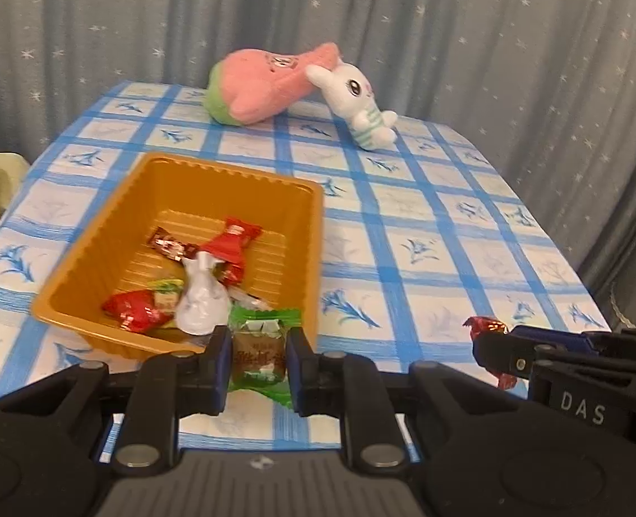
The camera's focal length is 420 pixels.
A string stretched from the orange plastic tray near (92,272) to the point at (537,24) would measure 1087 millimetres.
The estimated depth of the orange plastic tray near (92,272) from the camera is 328 millimetres.
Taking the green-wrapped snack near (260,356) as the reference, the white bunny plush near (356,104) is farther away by 526 millimetres.
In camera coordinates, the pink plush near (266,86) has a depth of 645 millimetres.
